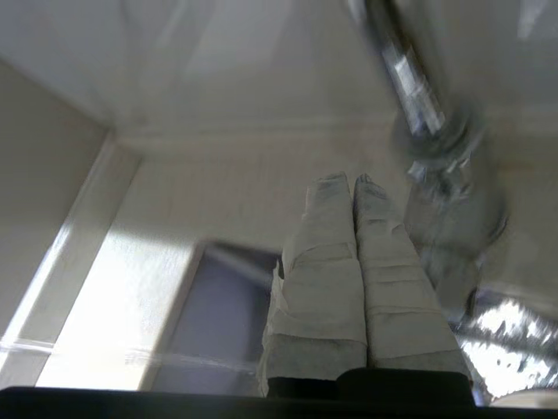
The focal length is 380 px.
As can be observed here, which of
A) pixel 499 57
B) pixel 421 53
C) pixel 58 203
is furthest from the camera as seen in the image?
pixel 58 203

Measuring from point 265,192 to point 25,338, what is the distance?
1.044 feet

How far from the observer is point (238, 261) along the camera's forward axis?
0.420 meters

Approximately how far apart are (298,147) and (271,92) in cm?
5.7

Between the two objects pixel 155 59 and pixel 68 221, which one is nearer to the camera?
pixel 155 59

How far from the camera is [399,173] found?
0.303 metres

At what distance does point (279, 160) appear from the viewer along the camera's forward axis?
373 mm

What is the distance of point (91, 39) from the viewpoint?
0.342 meters

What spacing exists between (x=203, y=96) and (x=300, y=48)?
0.124 m

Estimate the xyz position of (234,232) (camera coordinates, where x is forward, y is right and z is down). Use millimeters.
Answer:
(378, -43, 23)

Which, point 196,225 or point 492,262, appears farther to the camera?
point 196,225

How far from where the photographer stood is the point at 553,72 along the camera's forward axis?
18.9 cm

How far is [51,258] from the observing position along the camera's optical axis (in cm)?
46.1

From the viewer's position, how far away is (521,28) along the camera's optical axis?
0.583 ft

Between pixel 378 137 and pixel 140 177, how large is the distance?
0.334 metres

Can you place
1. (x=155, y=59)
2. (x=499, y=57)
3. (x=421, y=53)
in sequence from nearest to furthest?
(x=421, y=53) → (x=499, y=57) → (x=155, y=59)

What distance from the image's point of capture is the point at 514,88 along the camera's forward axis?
20.6 centimetres

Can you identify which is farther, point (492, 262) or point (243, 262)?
point (243, 262)

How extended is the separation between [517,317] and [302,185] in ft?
0.680

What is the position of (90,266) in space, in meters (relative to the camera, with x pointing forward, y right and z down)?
(0.481, -0.229, 0.069)

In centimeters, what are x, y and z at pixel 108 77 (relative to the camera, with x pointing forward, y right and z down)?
(38.2, -16.5, -12.9)

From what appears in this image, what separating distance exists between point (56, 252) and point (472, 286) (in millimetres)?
455

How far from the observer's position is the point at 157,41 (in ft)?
1.019
